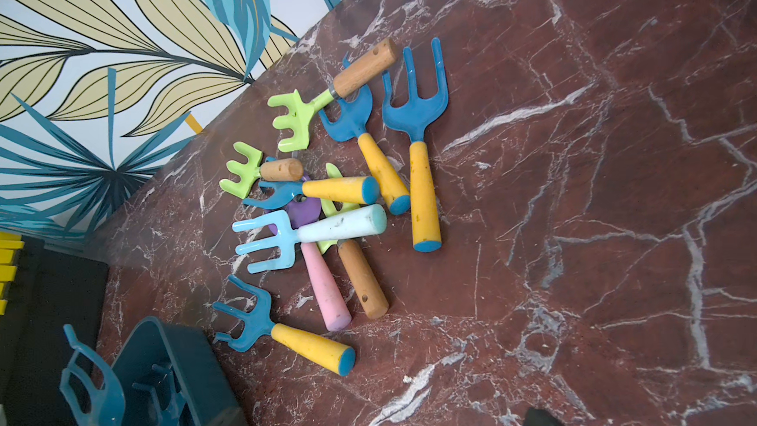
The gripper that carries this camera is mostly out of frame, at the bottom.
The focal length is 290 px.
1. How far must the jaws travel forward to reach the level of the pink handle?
0.186 m
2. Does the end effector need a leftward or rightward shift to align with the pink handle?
Left
